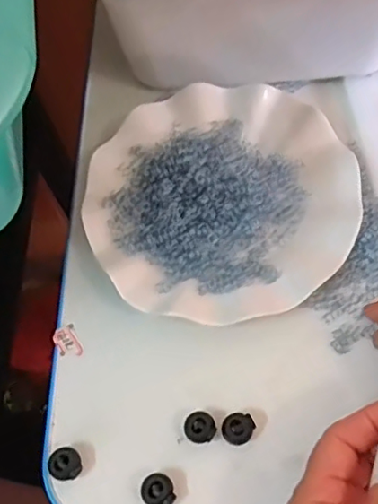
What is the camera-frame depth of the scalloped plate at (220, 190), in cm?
39.0
